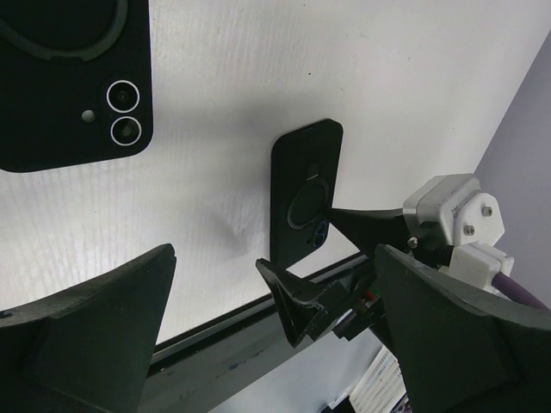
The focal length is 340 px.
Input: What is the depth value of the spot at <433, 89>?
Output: about 15.4 in
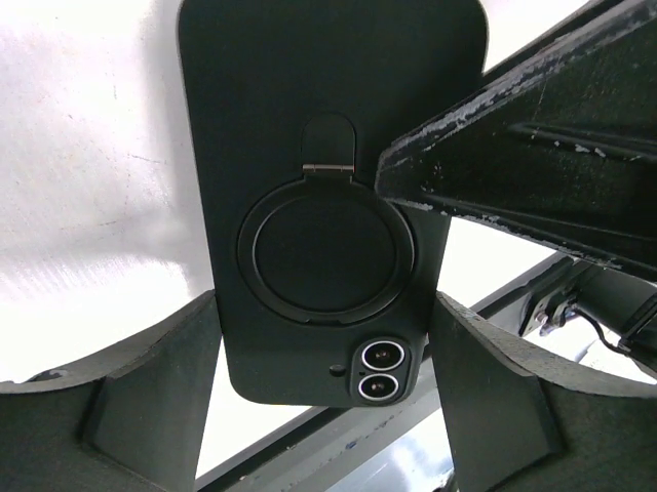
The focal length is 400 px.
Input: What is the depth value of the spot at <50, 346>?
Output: about 5.3 in
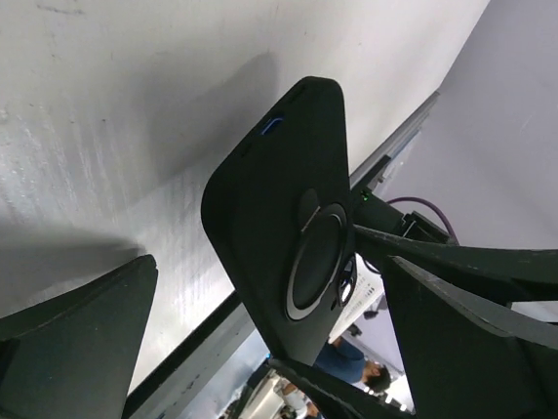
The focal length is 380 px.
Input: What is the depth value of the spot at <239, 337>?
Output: about 15.7 in
